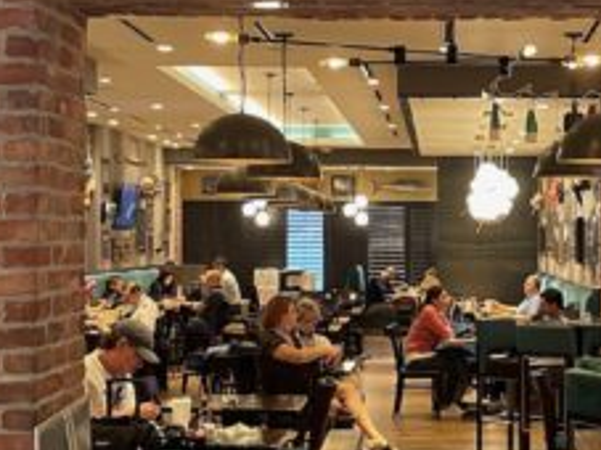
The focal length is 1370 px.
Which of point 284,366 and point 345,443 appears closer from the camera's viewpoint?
point 345,443

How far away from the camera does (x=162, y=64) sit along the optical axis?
37.1ft

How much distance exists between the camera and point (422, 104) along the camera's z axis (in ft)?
41.8

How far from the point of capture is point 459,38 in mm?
9137

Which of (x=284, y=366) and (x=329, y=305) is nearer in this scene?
(x=284, y=366)

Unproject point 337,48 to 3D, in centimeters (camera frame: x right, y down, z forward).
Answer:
(27, -126, 989)

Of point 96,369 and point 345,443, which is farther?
point 96,369

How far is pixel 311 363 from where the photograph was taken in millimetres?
9255

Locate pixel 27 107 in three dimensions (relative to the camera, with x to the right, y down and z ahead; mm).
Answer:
(-790, -342, 4117)

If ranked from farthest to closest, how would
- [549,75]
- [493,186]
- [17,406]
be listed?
[493,186]
[549,75]
[17,406]

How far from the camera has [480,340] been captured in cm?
1149

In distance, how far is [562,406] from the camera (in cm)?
688

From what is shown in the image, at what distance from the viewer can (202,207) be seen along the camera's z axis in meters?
24.8

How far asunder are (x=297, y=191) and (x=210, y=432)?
12.1 m

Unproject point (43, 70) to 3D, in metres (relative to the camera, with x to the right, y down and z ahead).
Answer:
(-0.75, -0.46, 4.18)

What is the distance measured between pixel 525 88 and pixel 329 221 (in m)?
13.7

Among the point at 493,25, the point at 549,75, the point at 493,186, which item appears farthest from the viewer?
the point at 493,186

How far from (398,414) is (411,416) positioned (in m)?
0.17

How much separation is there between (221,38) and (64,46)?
514cm

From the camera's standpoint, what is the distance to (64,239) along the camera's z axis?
14.4 ft

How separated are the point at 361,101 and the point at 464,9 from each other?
924cm

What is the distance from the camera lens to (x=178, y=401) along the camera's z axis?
6656 mm

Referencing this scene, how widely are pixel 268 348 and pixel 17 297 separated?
5139mm
